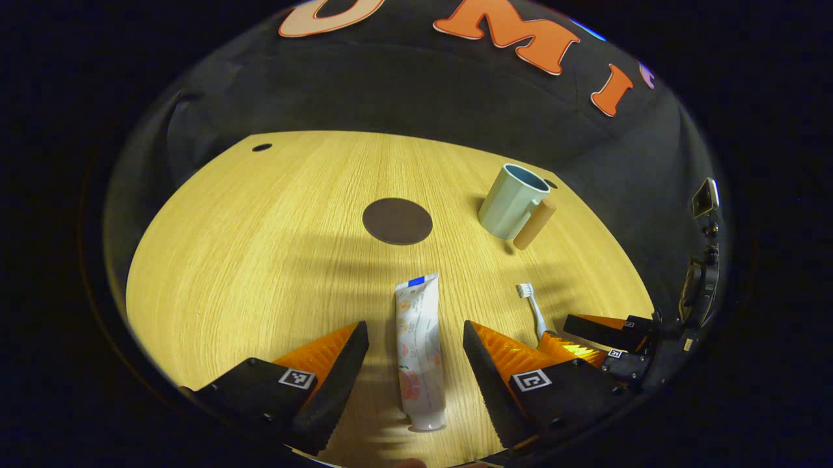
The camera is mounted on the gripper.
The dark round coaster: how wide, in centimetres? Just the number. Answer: 9
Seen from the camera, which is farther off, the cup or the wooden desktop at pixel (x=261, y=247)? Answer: cup
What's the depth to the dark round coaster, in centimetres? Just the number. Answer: 27
